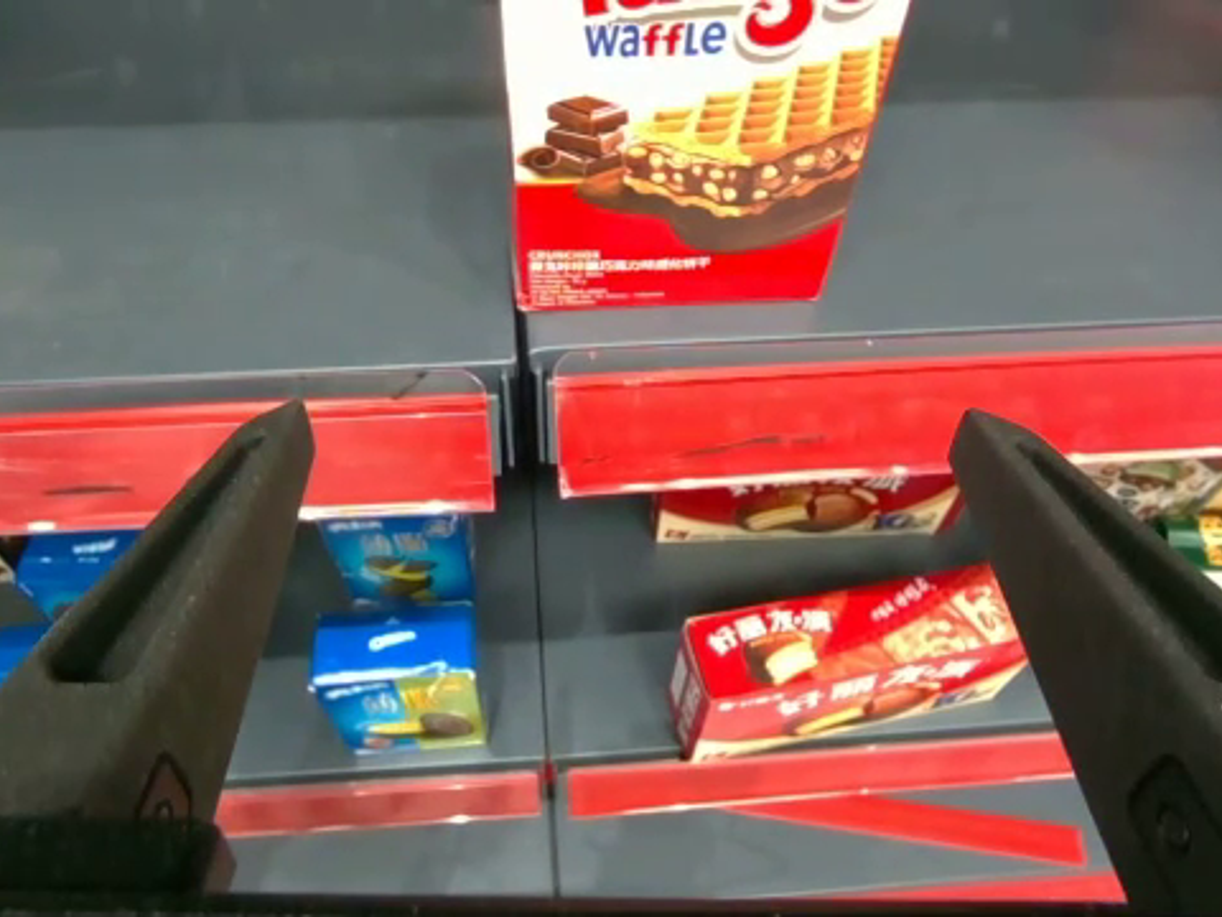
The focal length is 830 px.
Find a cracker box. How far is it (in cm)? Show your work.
Position in the image: (693, 103)
Endpoints: (512, 155), (866, 155)
Size in pixels = 866 - 512 = 354 px
Actual size ~ 9.5 cm
Distance from the camera = focal length * actual size / size in pixels = 830 * 9.5 / 354 = 22.3 cm
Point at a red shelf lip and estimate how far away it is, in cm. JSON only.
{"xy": [856, 416], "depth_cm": 26.0}
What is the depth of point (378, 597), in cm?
62.0
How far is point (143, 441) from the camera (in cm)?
24.8
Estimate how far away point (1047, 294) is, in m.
0.269
